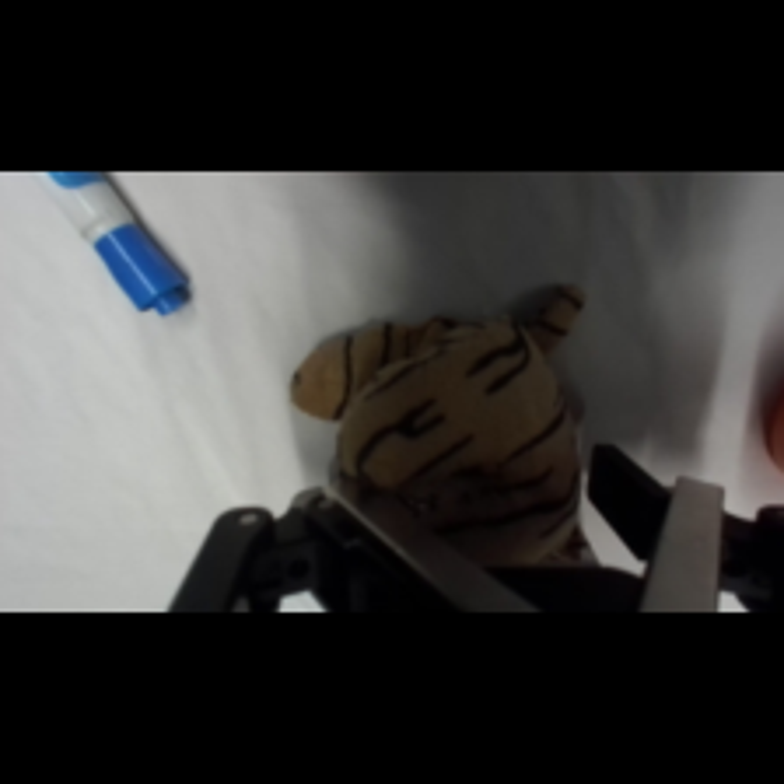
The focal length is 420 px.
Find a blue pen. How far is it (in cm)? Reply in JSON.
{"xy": [92, 201], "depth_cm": 13.2}
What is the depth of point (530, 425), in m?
0.111
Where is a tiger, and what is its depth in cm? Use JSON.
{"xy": [470, 428], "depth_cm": 10.9}
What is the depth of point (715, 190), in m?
0.129
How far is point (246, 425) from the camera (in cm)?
17.2
